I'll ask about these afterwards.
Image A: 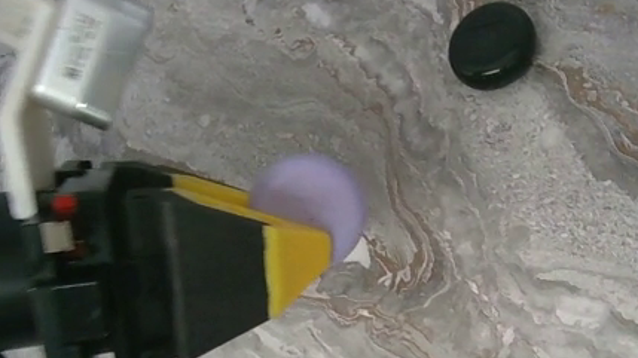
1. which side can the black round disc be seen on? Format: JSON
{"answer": "right"}
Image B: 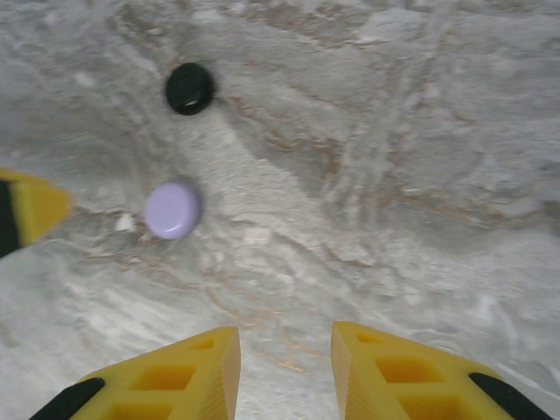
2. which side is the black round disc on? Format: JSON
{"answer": "left"}
